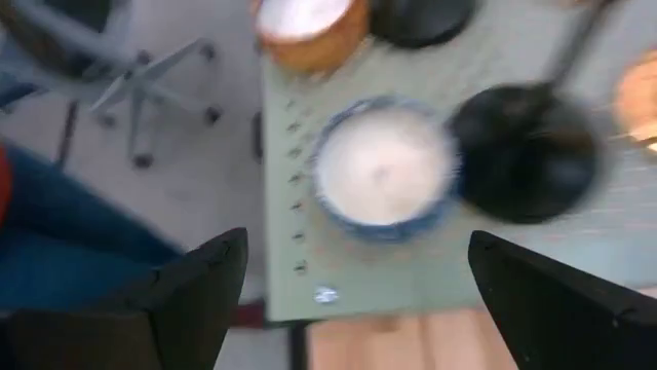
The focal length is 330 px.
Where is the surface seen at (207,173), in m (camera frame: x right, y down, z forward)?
(-0.513, -0.057, 1.402)

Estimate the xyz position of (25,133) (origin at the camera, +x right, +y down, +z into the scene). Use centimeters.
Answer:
(-166.5, -29.3, 180.3)

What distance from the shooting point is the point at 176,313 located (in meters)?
0.065

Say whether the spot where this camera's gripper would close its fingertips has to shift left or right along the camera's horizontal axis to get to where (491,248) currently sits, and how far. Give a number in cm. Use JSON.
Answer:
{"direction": "right", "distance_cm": 3.5}

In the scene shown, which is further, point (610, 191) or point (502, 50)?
point (502, 50)

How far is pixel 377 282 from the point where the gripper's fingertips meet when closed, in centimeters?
4.8

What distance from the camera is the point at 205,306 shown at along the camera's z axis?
77 millimetres

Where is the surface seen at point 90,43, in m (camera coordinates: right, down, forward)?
(-0.734, -0.439, 1.012)

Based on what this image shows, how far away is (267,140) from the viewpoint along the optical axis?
192 millimetres

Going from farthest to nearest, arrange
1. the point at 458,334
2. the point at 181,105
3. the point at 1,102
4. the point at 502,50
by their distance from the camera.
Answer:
1. the point at 181,105
2. the point at 1,102
3. the point at 458,334
4. the point at 502,50

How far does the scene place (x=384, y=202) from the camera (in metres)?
0.143

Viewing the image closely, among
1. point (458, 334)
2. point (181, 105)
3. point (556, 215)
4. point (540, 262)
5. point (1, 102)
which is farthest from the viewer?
point (181, 105)

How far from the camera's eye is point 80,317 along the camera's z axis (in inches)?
1.74

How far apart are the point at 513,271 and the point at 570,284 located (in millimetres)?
16

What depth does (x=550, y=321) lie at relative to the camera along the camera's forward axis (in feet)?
0.237

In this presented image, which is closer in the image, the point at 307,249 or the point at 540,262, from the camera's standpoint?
the point at 540,262

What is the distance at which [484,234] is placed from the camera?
0.098 metres

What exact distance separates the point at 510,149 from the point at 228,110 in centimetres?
147.4

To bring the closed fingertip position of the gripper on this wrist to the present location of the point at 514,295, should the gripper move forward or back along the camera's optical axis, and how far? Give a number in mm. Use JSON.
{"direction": "back", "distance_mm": 26}

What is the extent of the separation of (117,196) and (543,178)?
1.717 m

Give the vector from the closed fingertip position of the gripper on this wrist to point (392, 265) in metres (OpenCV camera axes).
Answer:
(0.018, 0.017, 0.041)

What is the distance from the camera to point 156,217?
4.598ft

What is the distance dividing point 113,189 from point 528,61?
1.736 m

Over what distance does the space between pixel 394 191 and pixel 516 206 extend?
0.053m

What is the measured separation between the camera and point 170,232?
1358mm

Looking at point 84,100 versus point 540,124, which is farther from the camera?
point 84,100

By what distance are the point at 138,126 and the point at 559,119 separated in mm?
1721
